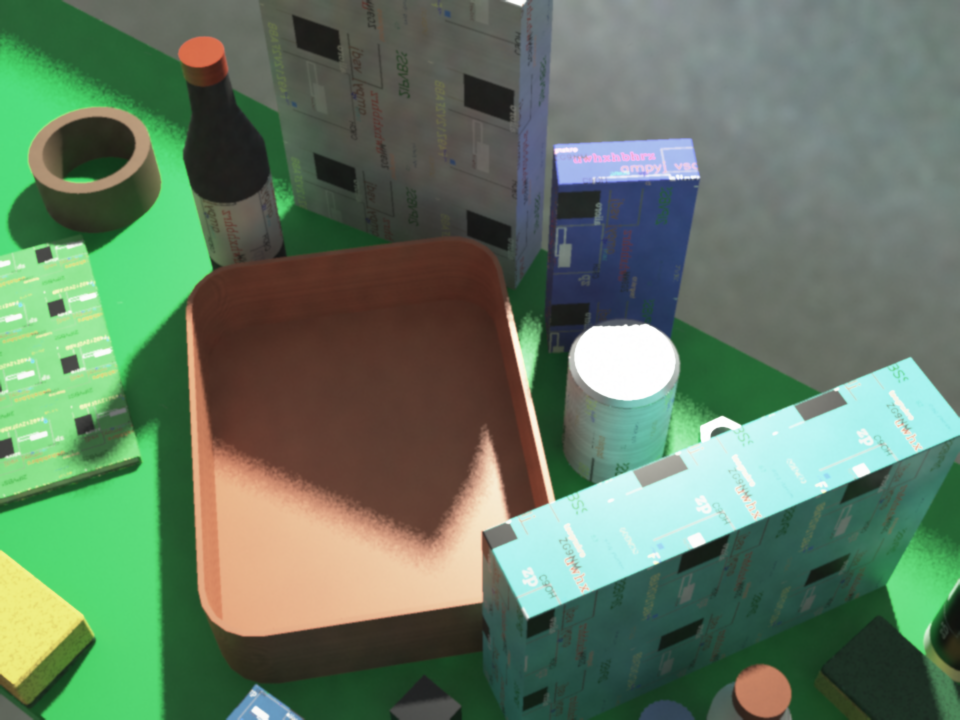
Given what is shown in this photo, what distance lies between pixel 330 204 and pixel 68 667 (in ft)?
1.39

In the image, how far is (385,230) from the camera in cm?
107.3

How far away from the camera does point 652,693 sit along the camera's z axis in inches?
33.65

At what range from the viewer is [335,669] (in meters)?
0.86

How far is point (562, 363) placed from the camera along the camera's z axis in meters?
1.01

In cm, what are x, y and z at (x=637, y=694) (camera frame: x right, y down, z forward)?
(10.2, 21.6, 84.9)

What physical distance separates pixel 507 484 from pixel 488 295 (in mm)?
157

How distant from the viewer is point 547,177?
1346 millimetres

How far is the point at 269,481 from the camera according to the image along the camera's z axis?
94.7 centimetres

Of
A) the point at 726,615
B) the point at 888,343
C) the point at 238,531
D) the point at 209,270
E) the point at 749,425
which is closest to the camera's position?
the point at 749,425

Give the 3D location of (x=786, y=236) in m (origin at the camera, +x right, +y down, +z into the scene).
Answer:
(0.279, -0.113, 1.198)

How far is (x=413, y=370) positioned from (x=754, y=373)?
260 millimetres

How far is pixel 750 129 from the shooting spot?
113.3cm

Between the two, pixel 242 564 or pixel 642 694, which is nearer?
pixel 642 694

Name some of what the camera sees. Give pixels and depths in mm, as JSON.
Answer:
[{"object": "bottle", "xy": [227, 164], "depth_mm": 929}, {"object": "can", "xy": [618, 398], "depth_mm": 858}]

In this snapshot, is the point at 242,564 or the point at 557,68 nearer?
the point at 242,564

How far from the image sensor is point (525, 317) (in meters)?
1.04

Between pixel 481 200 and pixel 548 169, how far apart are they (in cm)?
36.4
